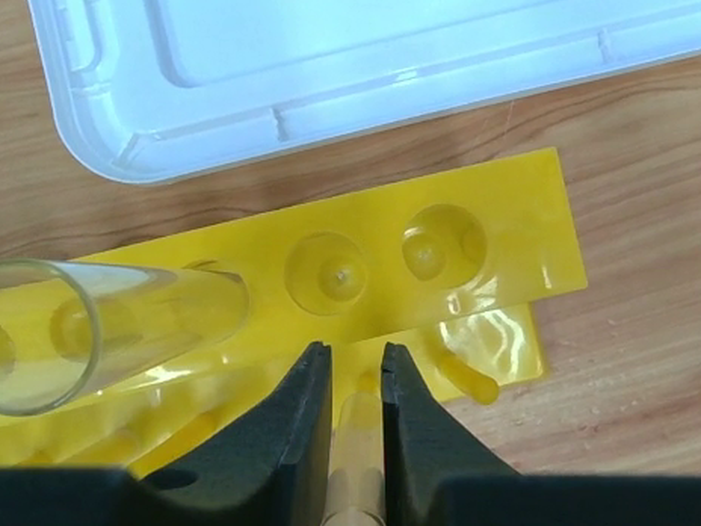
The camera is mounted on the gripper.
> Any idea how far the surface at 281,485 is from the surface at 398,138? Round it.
20 cm
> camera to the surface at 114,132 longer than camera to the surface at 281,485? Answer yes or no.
Yes
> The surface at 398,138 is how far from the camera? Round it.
26 cm
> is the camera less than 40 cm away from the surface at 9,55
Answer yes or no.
Yes
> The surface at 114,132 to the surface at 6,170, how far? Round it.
5 cm
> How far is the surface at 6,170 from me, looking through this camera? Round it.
27 cm
